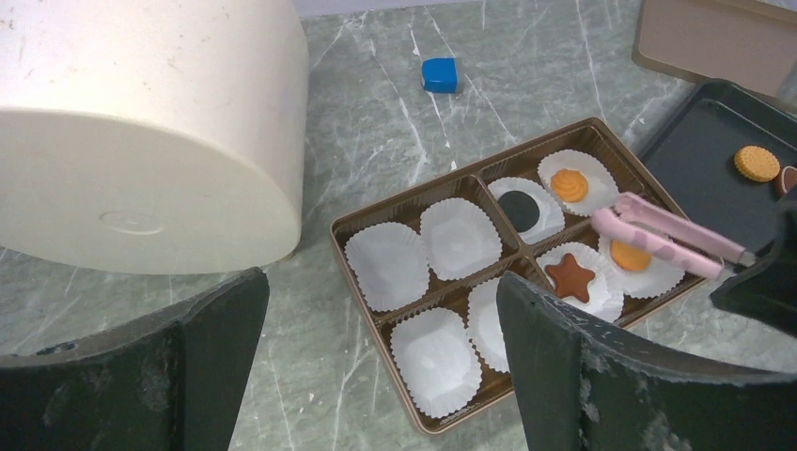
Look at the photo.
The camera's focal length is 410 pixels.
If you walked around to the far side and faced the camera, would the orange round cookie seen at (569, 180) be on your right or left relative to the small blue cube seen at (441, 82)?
left
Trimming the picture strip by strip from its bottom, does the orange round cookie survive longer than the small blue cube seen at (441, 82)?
no
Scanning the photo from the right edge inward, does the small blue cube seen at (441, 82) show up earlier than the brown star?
no
